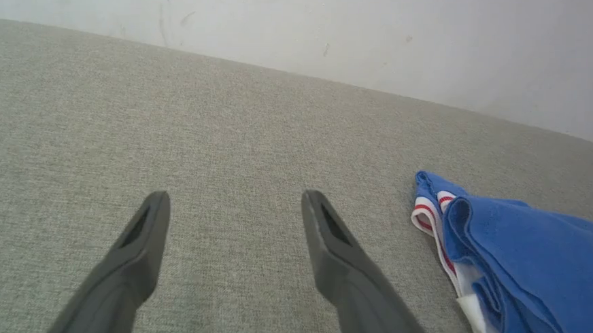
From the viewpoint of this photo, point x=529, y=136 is 42.2 cm away.
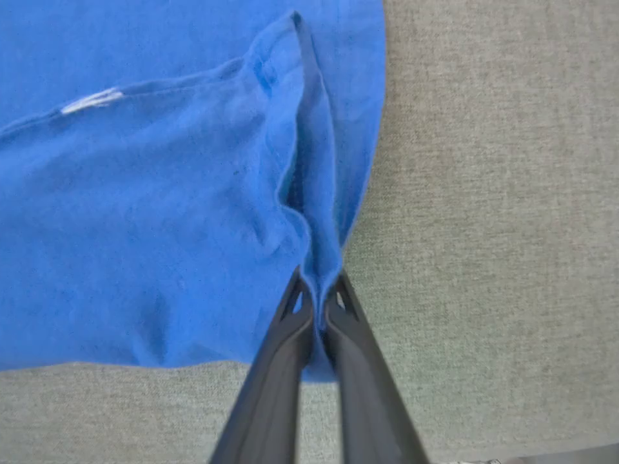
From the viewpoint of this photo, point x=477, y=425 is 12.4 cm away.
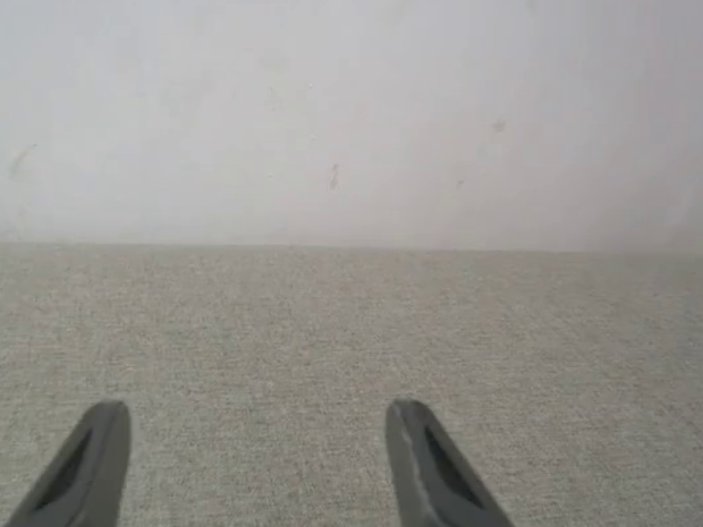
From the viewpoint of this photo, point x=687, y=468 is 24.9 cm away.
